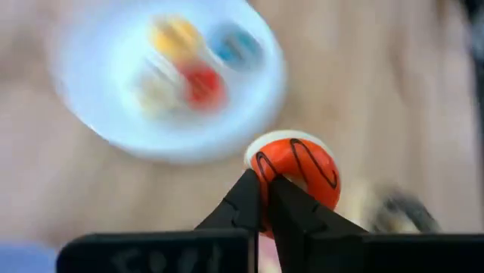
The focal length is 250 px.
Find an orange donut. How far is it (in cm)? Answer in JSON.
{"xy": [286, 152], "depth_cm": 9.9}
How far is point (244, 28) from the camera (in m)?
0.269
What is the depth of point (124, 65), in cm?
23.5
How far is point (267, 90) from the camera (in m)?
0.237
